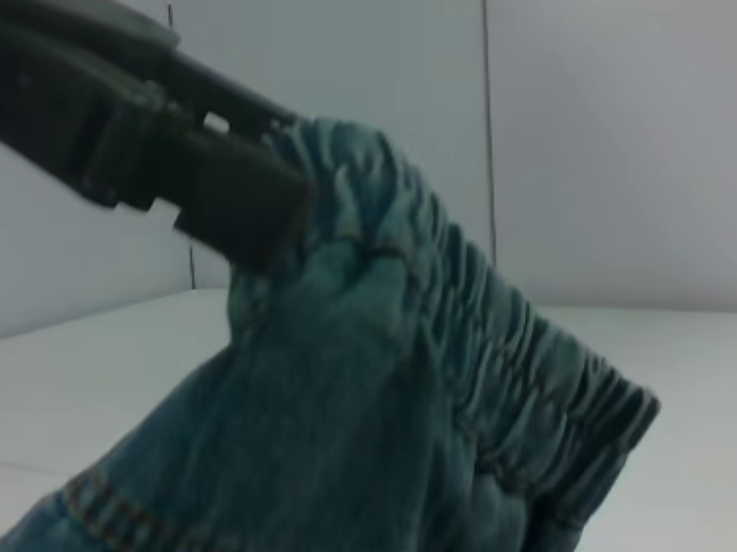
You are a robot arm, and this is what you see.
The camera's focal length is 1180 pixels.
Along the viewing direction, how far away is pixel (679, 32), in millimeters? Close to 1031 millimeters.
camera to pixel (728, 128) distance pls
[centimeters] Maybe 102.5 centimeters.
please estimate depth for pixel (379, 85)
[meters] 1.196 meters or so.
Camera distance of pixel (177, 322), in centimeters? That's 119.2 centimeters.
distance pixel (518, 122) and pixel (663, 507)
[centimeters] My estimate is 59.7 centimeters.
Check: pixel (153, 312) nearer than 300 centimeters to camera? yes
